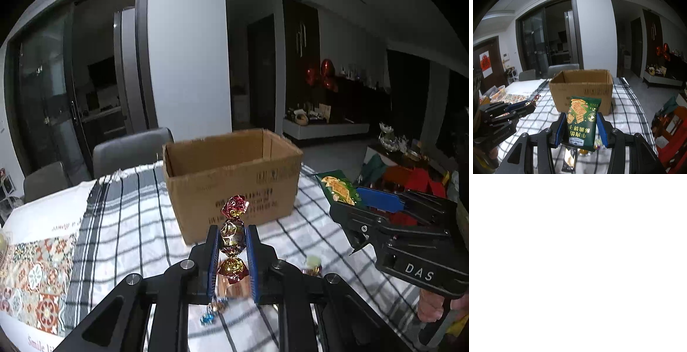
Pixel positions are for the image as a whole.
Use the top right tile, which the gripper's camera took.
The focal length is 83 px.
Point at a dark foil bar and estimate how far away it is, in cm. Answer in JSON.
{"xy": [570, 159], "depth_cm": 18.1}
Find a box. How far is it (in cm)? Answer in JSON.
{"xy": [581, 91], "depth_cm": 27.8}
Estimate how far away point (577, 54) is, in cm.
141.2
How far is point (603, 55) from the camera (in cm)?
126.0
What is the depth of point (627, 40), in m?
2.502
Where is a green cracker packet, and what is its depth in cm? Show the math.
Position in the image: (581, 121)
Opposite edges: (566, 121), (596, 124)
Size in pixels = √((596 - 566)² + (124 - 121)²) = 30 px
Actual size ≈ 4.2 cm
Distance from the camera = focal length × actual size / size in pixels = 83 × 4.2 / 30 = 11.6 cm
